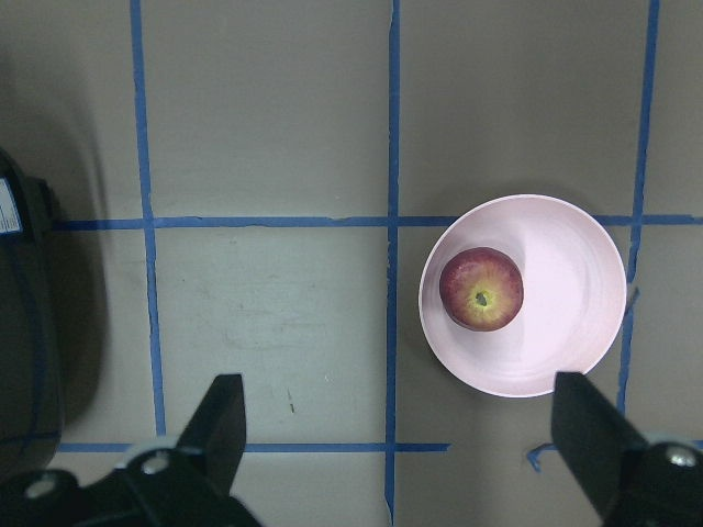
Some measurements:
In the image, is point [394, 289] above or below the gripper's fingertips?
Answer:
Above.
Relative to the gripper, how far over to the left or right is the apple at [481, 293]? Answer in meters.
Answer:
0.085 m right.
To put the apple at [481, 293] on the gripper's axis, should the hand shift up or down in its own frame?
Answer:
Down.
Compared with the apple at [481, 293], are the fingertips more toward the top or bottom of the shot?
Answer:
Bottom.
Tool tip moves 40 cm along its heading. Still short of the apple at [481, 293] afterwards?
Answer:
No.
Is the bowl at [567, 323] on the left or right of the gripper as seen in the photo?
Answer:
Right.
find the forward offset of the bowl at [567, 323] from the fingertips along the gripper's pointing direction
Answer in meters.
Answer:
0.344 m.
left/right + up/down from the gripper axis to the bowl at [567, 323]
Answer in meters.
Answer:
0.186 m right and 0.095 m down.
